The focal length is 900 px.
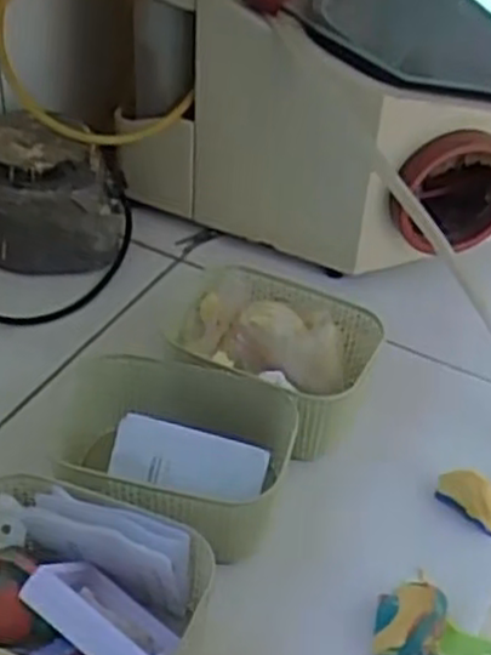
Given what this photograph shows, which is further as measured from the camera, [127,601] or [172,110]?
[172,110]

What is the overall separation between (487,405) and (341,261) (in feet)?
0.772

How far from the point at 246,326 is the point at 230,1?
0.273 m

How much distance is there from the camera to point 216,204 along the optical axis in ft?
2.841

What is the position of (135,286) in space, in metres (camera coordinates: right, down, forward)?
(-0.103, -0.037, 0.847)

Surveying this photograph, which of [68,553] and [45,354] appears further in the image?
[45,354]

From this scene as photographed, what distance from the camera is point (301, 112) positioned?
0.776m

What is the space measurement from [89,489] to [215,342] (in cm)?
21.7

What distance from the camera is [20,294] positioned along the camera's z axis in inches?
33.33

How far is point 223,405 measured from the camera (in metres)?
0.675

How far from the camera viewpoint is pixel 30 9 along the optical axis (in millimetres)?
898

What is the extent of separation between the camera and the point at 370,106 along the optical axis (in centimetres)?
78.0

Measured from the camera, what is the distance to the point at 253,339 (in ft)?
2.385

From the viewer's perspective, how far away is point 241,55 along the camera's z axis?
748 mm

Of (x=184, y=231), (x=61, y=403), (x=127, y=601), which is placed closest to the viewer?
(x=127, y=601)

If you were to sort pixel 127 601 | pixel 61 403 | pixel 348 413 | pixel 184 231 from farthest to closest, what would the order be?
pixel 184 231, pixel 61 403, pixel 348 413, pixel 127 601

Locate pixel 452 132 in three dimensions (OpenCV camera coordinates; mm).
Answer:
(179, -167, 787)

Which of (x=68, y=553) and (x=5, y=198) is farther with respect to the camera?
(x=5, y=198)

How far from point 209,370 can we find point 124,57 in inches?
15.66

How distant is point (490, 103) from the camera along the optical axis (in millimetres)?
794

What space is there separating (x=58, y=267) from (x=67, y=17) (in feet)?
0.795

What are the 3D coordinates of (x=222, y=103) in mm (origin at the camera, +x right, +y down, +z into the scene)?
(-19, -184, 759)

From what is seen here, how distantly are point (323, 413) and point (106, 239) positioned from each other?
32.8cm
